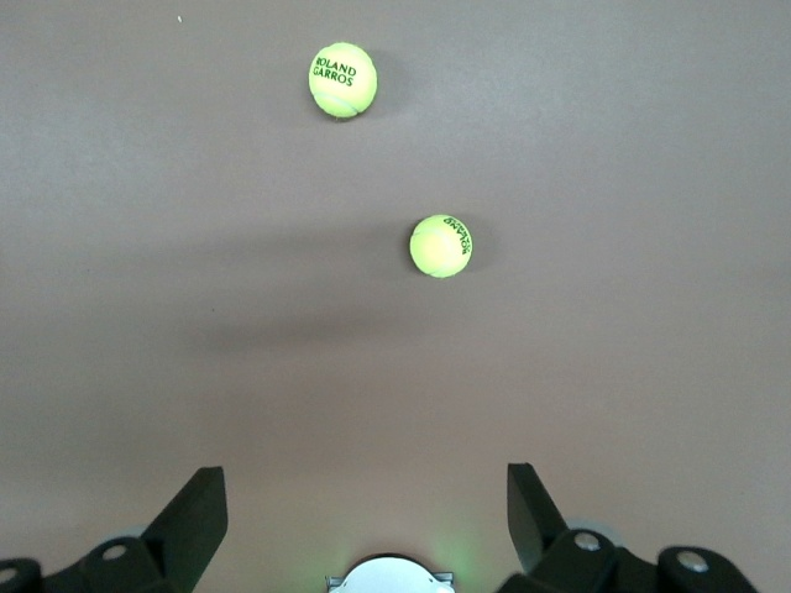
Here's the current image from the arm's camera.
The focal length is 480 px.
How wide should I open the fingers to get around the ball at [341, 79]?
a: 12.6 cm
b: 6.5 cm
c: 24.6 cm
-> b: 6.5 cm
